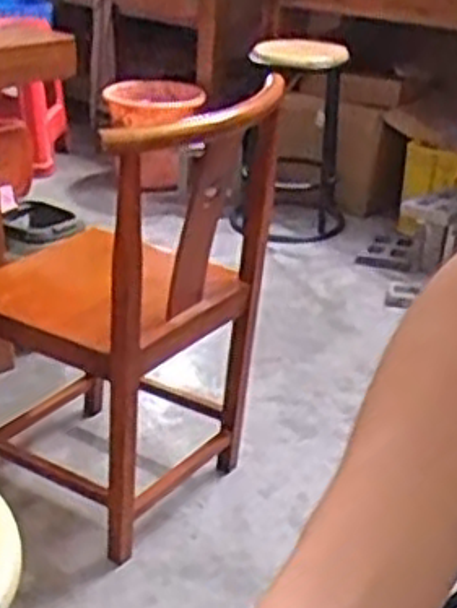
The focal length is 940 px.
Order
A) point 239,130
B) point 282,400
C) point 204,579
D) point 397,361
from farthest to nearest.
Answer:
point 282,400
point 204,579
point 239,130
point 397,361

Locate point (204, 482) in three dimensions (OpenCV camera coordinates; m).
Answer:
(-0.047, 0.347, 1.809)

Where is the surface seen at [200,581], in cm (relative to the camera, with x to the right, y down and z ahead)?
(-4.7, 48.6, 160.8)

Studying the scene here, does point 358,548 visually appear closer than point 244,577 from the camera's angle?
Yes

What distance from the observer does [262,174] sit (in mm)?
1571

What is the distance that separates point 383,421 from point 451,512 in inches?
1.50

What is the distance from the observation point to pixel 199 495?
1787 millimetres

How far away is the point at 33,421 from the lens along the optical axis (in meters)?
1.885

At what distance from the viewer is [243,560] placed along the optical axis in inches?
65.61

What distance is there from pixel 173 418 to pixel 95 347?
54.1 centimetres

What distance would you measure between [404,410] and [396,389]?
0.011 m

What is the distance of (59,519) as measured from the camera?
173.0cm

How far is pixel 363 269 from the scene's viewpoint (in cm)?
280.9

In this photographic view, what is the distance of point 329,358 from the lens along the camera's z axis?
2301 mm

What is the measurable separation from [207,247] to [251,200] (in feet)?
0.455

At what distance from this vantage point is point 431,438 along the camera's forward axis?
32.1 centimetres

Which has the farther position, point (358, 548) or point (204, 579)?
point (204, 579)

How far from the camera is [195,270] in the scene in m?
1.543

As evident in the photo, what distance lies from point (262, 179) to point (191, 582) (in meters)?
0.699

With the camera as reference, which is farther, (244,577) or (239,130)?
(244,577)

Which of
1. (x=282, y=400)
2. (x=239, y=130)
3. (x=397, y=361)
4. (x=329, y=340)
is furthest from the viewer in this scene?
(x=329, y=340)

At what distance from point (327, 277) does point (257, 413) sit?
76.8cm

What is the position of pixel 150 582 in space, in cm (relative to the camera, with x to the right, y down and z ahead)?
(-13.4, 48.2, 158.0)
